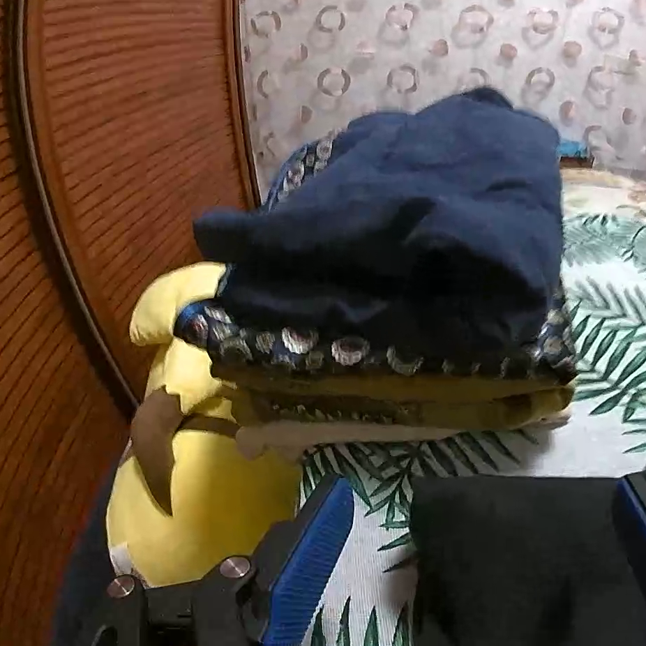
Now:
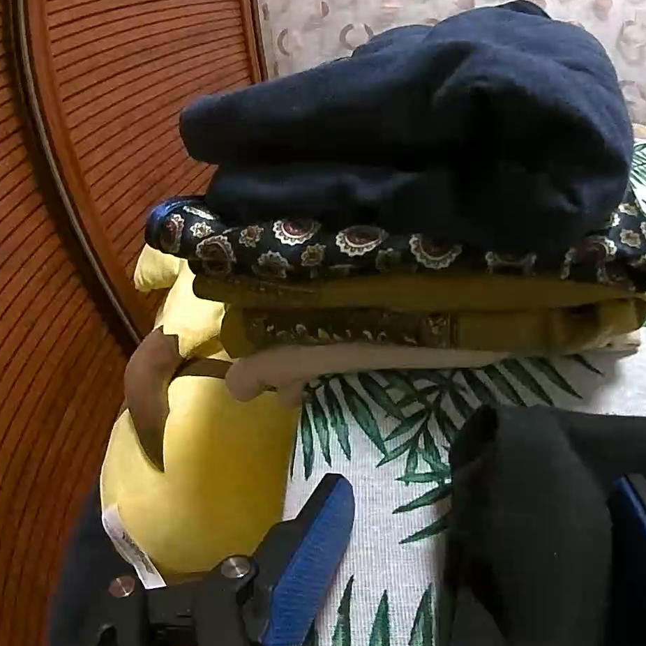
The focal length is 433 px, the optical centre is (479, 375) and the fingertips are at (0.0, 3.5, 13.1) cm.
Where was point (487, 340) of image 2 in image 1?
[446, 421]
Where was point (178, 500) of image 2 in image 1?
[185, 540]
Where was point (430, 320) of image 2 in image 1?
[402, 406]
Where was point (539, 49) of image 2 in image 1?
[490, 167]
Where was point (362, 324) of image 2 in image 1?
[349, 408]
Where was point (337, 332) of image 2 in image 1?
[330, 413]
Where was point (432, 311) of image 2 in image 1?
[403, 400]
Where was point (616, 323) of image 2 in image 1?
[545, 406]
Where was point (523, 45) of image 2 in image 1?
[475, 173]
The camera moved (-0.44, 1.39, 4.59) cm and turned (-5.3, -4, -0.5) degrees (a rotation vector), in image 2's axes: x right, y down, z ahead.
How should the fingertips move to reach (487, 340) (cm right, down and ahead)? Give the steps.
In image 1: (446, 421)
Lens distortion: small
With the camera's turn undone = (446, 421) rotated by (5.3, 4, 0.5) degrees = (476, 381)
Parallax in y = 381 - 340 = 41 px
Pixels from centre = 381 - 375 = 6 px
Depth = (focal length * move down - pixels from centre * move ahead) / parallax = (433 * 1.39 - 6 * 4.59) / 41 = (601.87 - 27.54) / 41 = 574.33 / 41 = 14.0 cm
Right of the camera = (x - centre x) * depth / focal length = (487 - 479) * 14.0 / 433 = 0.3 cm
Down from the camera = (y - centre y) * depth / focal length = (340 - 375) * 14.0 / 433 = -1.1 cm
Offset = (right, down, depth) - fingertips = (0.3, -1.1, 14.0) - (0.0, 3.5, 13.1) = (0.3, -4.6, 0.9) cm
If I closed now, would that point be between the fingertips? no
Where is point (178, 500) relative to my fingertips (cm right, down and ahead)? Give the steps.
In image 1: (185, 540)
Lens distortion: too large to triangulate
Estimated depth ≈ 20.5 cm
Right of the camera ≈ -18.0 cm
Down from the camera ≈ 7.5 cm
Offset = (right, down, depth) - fingertips = (-18.0, 7.5, 20.5) - (0.0, 3.5, 13.1) = (-18.0, 4.0, 7.4) cm
If I closed now, would that point be between the fingertips? no
